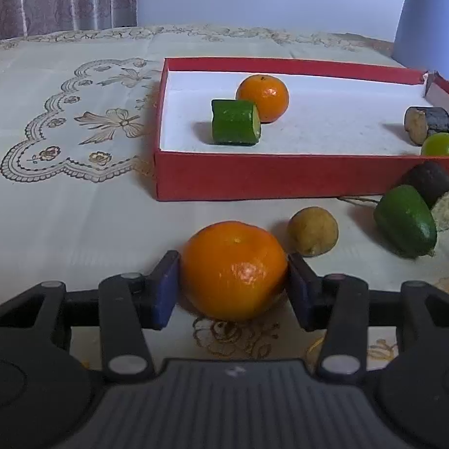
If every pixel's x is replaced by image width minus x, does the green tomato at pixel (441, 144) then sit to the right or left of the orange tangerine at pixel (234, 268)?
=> Left
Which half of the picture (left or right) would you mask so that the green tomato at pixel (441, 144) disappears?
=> Right
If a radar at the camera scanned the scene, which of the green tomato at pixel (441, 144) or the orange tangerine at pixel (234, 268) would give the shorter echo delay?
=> The orange tangerine
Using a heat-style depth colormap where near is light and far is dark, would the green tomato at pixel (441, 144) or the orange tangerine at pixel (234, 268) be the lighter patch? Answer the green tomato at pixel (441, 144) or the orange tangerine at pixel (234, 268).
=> The orange tangerine
